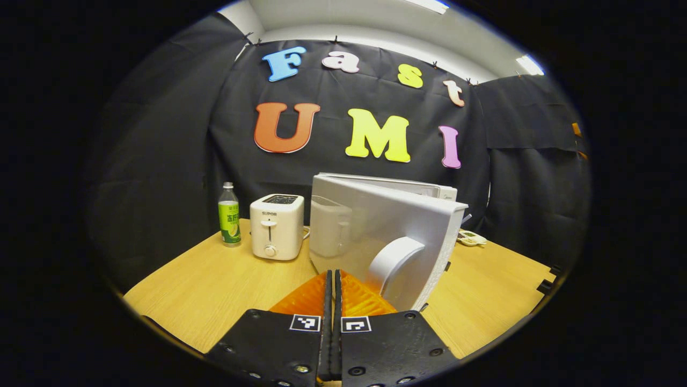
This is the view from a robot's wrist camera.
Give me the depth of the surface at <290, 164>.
72.2 centimetres.

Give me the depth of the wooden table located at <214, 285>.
21.6 centimetres.

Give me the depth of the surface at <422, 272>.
11.2 centimetres.

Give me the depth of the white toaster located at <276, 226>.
35.5 centimetres.

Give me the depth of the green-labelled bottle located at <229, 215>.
36.7 centimetres.

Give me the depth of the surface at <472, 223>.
94.9 centimetres.

